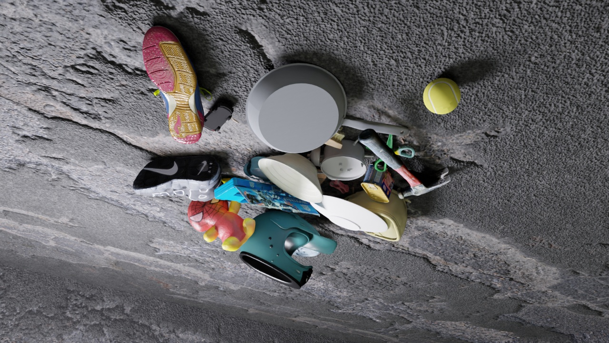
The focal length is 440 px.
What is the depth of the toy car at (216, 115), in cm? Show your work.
Edge pixels: (230, 101), (207, 128)
Physical span across the view ≈ 7.7 cm
Span in pixels = sqrt((230 - 207)^2 + (128 - 101)^2) = 35 px
Depth = focal length * physical span / span in pixels = 440 * 7.7 / 35 = 96.8 cm
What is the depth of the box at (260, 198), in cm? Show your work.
Edge pixels: (213, 193), (316, 211)
Physical span across the view ≈ 27.7 cm
Span in pixels = sqrt((316 - 213)^2 + (211 - 193)^2) = 105 px
Depth = focal length * physical span / span in pixels = 440 * 27.7 / 105 = 116.1 cm
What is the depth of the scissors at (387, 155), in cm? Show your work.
Edge pixels: (360, 134), (411, 157)
Physical span across the view ≈ 13.1 cm
Span in pixels = sqrt((411 - 360)^2 + (157 - 134)^2) = 56 px
Depth = focal length * physical span / span in pixels = 440 * 13.1 / 56 = 102.9 cm
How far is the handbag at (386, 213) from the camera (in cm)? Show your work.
Edge pixels: (347, 200), (405, 200)
Physical span across the view ≈ 16.6 cm
Span in pixels = 405 - 347 = 58 px
Depth = focal length * physical span / span in pixels = 440 * 16.6 / 58 = 125.9 cm
